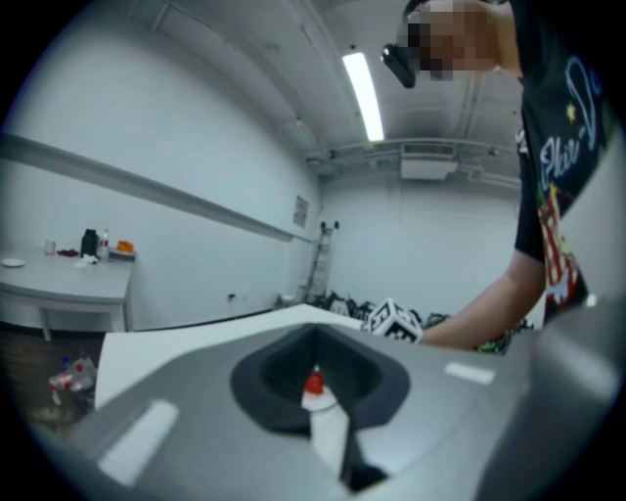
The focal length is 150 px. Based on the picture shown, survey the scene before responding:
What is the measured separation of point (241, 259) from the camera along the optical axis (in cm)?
193.9

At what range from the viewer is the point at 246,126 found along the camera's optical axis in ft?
5.073

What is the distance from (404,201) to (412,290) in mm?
1764

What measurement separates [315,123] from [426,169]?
6.979ft

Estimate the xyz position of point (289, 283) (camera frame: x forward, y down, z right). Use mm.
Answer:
(2881, 669, -505)

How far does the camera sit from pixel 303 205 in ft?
9.657

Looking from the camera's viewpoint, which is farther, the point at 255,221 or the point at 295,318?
the point at 255,221

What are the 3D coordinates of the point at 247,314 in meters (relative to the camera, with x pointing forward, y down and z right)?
(2.092, 1.017, -1.040)

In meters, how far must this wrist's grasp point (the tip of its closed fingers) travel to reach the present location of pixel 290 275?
2.879

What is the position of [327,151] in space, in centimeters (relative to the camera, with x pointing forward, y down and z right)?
(234.3, -176.6, 22.9)

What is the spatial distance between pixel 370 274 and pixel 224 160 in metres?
2.973

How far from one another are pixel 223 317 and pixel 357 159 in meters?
3.557

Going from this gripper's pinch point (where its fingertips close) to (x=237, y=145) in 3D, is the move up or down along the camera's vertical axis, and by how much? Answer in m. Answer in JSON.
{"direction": "up", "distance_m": 1.377}

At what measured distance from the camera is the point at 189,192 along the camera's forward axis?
1163mm

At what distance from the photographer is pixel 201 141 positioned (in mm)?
1136

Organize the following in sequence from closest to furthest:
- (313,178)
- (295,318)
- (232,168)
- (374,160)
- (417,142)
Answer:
(295,318)
(232,168)
(417,142)
(374,160)
(313,178)

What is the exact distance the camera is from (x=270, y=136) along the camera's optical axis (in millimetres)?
1930

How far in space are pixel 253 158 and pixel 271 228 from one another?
3.648 feet

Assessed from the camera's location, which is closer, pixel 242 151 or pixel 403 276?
pixel 242 151

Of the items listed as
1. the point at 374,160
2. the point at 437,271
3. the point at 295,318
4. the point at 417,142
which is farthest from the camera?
the point at 374,160

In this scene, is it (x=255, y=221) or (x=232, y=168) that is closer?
(x=232, y=168)

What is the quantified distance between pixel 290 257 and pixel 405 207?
2504 mm

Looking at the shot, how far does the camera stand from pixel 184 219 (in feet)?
4.095

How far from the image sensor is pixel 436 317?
6.144 ft

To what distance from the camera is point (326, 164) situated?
114.48 inches

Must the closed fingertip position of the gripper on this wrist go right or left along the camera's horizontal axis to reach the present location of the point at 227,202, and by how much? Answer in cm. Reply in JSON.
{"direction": "left", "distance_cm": 104.0}

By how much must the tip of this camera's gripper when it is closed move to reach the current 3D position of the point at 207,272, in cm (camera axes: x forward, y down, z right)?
(142.0, 21.8, -127.9)
